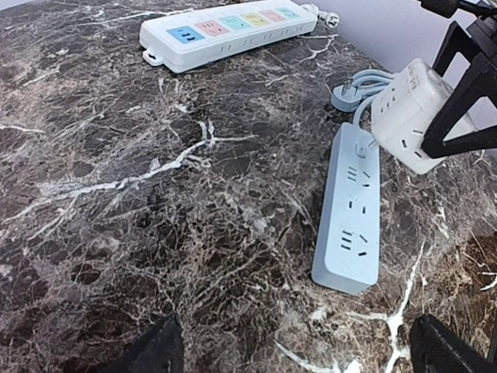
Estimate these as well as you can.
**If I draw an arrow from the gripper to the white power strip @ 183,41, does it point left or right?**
left

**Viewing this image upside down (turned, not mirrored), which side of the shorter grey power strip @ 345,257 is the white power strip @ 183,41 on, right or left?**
right

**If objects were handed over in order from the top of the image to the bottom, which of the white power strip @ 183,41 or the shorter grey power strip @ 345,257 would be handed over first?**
the white power strip

